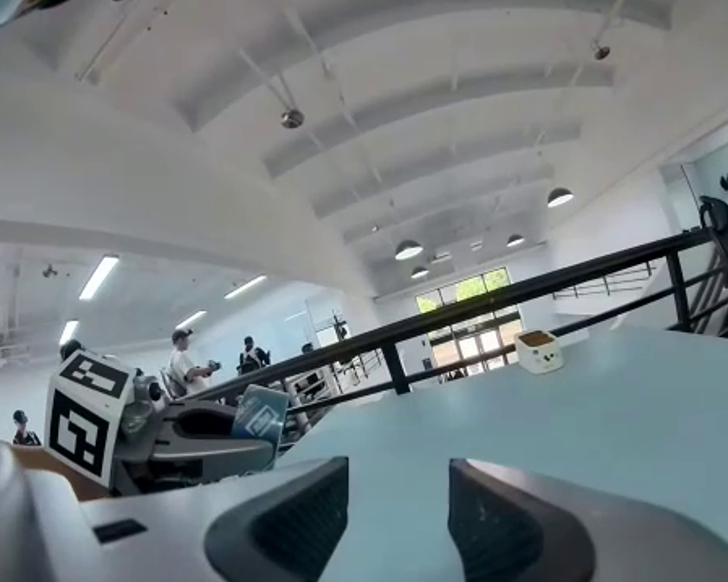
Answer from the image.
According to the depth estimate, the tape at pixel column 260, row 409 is 21.5 cm from the camera.
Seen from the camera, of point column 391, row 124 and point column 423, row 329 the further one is point column 391, row 124.
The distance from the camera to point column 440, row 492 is 27.2 cm.
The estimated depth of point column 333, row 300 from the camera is 563.8 cm.
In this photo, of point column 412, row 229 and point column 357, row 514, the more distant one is point column 412, row 229.
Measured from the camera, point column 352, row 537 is 23.3 cm away.
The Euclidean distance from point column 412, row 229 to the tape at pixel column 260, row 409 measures 612.6 cm.
